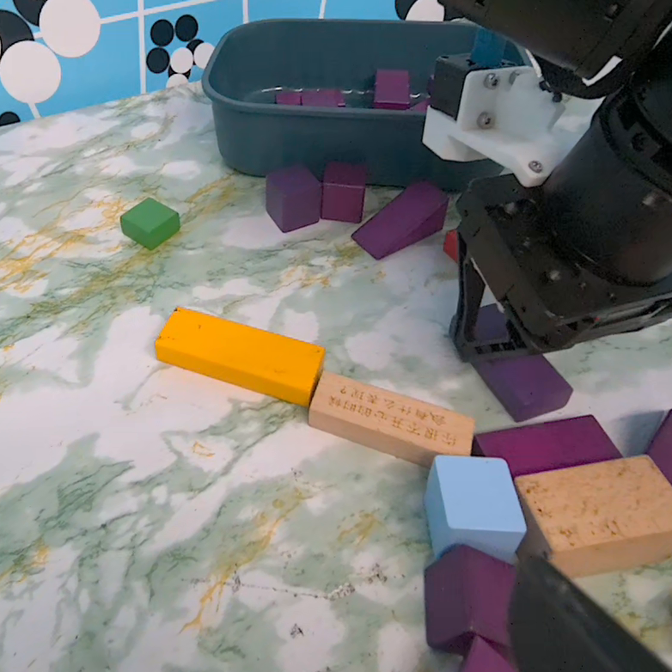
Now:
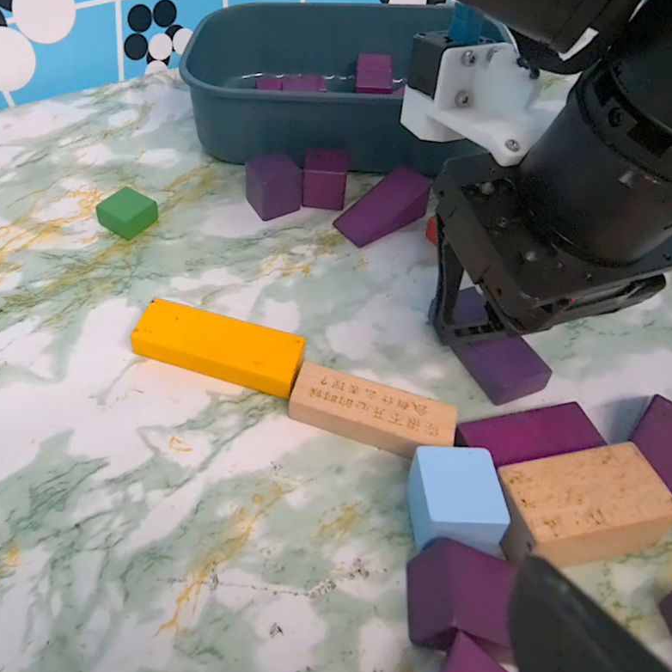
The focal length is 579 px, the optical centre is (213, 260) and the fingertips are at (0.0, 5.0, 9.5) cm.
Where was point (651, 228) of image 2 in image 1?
out of view
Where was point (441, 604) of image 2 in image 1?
[459, 609]
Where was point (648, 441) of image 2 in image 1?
[663, 454]
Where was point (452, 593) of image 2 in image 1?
[469, 598]
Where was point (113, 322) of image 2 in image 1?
[137, 329]
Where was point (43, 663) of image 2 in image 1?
[72, 657]
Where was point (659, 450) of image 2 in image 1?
out of view
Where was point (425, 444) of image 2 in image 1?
[443, 454]
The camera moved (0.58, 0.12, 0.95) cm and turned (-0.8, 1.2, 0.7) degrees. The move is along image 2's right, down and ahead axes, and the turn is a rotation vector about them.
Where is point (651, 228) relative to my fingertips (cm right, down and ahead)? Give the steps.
Same point in image 1: out of view, so can't triangulate
Depth ≈ 19.6 cm
Right of the camera = (x - centre x) · depth / focal length = (651 - 213) · 19.6 / 579 = 14.8 cm
Down from the camera = (y - centre y) · depth / focal length = (228 - 260) · 19.6 / 579 = -1.1 cm
From the fingertips = (right, down, depth) - fingertips = (14.8, -1.1, 19.6) - (0.0, 5.0, 9.5) = (14.8, -6.1, 10.1) cm
Between the fingers? no
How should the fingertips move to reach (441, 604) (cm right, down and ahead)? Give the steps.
Same point in image 1: (459, 609)
Lens distortion: small
Corrected for the turn = (459, 609) rotated by (0.8, -1.2, -0.7) degrees = (447, 592)
Parallax in y = 592 - 604 = -12 px
Pixels from centre = 592 - 260 = 332 px
Depth = (focal length · move down - pixels from centre · move ahead) / parallax = (579 · 0.12 - 332 · 0.95) / (-12) = (69.48 - 315.4) / (-12) = -245.92 / (-12) = 20.5 cm
Right of the camera ≈ 8.1 cm
Down from the camera ≈ 11.5 cm
From the fingertips = (right, down, depth) - fingertips = (8.1, 11.5, 20.5) - (0.0, 5.0, 9.5) = (8.1, 6.5, 11.0) cm
Between the fingers? no
